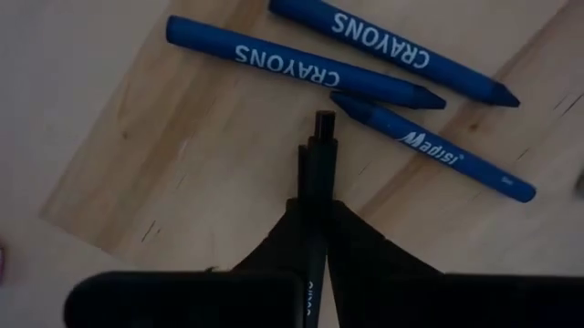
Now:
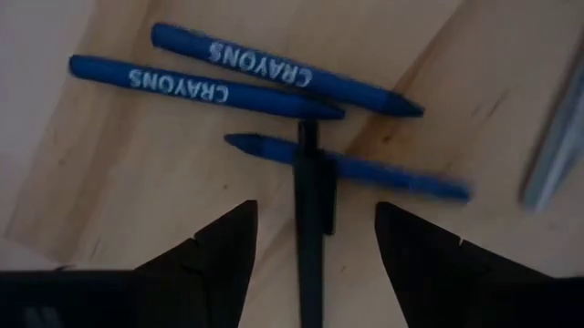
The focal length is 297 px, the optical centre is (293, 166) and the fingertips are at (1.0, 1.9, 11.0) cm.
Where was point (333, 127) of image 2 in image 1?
[428, 115]
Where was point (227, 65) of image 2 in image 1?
[348, 38]
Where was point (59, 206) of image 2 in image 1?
[114, 185]
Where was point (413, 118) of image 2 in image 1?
[506, 108]
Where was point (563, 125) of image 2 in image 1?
out of view
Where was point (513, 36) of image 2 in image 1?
out of view
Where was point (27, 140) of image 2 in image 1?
[86, 108]
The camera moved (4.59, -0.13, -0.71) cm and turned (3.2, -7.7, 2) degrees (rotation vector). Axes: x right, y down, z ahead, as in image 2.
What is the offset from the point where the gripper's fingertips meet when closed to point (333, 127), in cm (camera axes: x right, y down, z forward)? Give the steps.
Same point in image 1: (428, 115)
Lens distortion: small
Corrected for the turn = (428, 115) rotated by (-3.2, 7.7, -2) degrees = (476, 123)
Shift in x = 476 - 333 = 143 px
Pixels from centre = 476 - 293 = 183 px
Depth = (focal length · move right - pixels from centre · move ahead) / shift = (297 · 4.59 - 183 · (-0.71)) / 143 = (1363.23 - (-129.93)) / 143 = 1493.16 / 143 = 10.4 cm
Right of the camera = (x - centre x) · depth / focal length = (333 - 293) · 10.4 / 297 = 1.4 cm
Down from the camera = (y - centre y) · depth / focal length = (127 - 166) · 10.4 / 297 = -1.4 cm
Offset = (right, down, depth) - fingertips = (1.4, -1.4, 10.4) - (1.0, 1.9, 11.0) = (0.4, -3.3, -0.6) cm
If I closed now, would that point be between the fingertips? no
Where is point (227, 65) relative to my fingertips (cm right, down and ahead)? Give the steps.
Same point in image 1: (348, 38)
Lens distortion: small
Corrected for the turn = (348, 38) rotated by (-3.2, 7.7, -2) degrees = (384, 51)
Shift in x = 384 - 227 = 157 px
Pixels from centre = 384 - 293 = 91 px
Depth = (focal length · move right - pixels from centre · move ahead) / shift = (297 · 4.59 - 91 · (-0.71)) / 157 = (1363.23 - (-64.61)) / 157 = 1427.84 / 157 = 9.1 cm
Right of the camera = (x - centre x) · depth / focal length = (227 - 293) · 9.1 / 297 = -2.0 cm
Down from the camera = (y - centre y) · depth / focal length = (65 - 166) · 9.1 / 297 = -3.1 cm
Offset = (right, down, depth) - fingertips = (-2.0, -3.1, 9.1) - (1.0, 1.9, 11.0) = (-3.0, -5.0, -1.9) cm
If I closed now, would that point be between the fingertips? no
